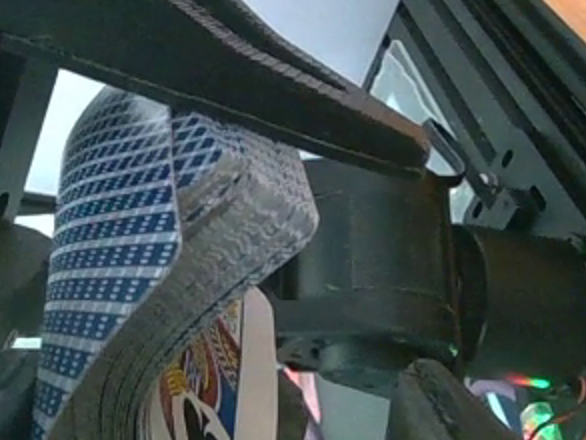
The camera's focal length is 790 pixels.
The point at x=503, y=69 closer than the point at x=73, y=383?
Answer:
nope
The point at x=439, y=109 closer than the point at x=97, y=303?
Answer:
nope
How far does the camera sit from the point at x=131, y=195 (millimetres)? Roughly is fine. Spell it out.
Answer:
ninety-one millimetres
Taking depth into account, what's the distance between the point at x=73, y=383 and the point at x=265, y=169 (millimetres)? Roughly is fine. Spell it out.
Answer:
thirty-two millimetres
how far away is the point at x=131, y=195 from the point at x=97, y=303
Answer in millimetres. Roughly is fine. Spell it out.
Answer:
fourteen millimetres
